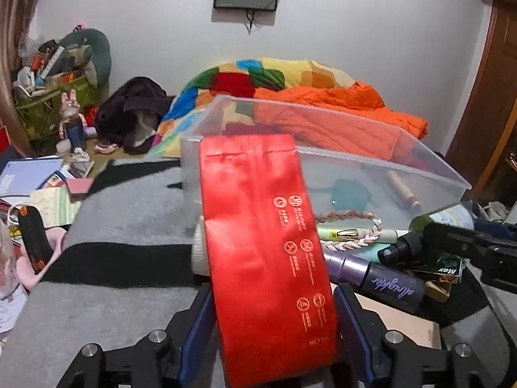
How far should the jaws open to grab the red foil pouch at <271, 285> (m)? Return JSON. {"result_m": 0.052}
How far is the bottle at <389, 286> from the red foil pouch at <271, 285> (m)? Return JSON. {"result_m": 0.084}
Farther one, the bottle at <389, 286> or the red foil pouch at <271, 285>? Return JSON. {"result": "bottle"}
